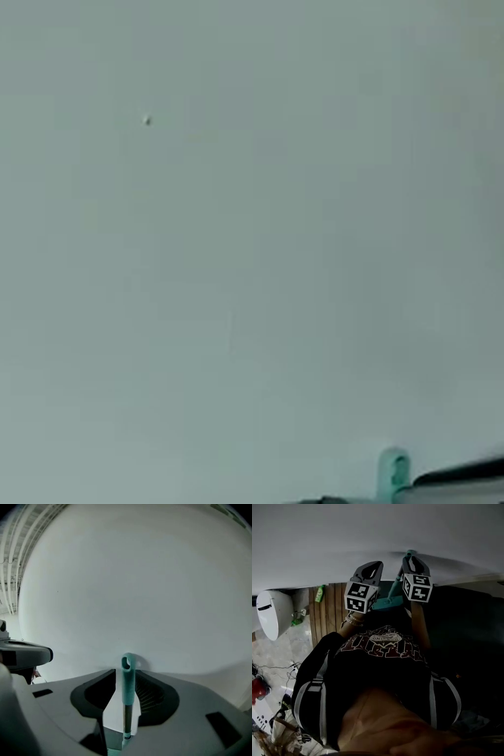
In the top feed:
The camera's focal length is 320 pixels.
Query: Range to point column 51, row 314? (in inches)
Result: around 4.1 inches
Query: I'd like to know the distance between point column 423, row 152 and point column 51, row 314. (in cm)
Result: around 21.1 centimeters
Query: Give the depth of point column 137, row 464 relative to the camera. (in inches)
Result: around 4.3 inches
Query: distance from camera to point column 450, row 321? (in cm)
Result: around 20.2 centimeters
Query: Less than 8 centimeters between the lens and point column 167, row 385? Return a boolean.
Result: false
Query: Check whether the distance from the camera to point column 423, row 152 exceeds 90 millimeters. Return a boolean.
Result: true
